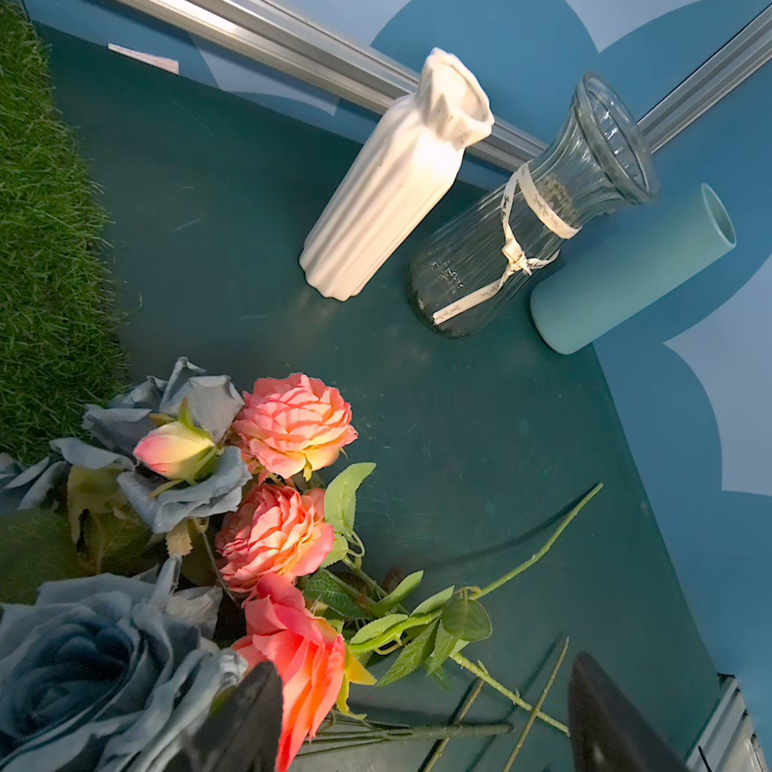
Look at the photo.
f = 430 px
In a mirror-image copy of this picture, where would the white ribbed vase at column 397, row 181 be relative to the teal vase at column 632, row 268: right or left?
A) right
B) left
A) right
Suppose I flip the picture like a mirror. Where does the white ribbed vase at column 397, row 181 land relative to the teal vase at column 632, row 268: left or right?
A) right
B) left
A) right
Is it false that the white ribbed vase at column 397, row 181 is closer to the camera than the teal vase at column 632, row 268?
A) yes
B) no
B) no
Which wording, farther from or closer to, turns 'the teal vase at column 632, row 268 is ___ the lens than the white ribbed vase at column 397, row 181' into a correct statement?
A) farther from
B) closer to
A) farther from
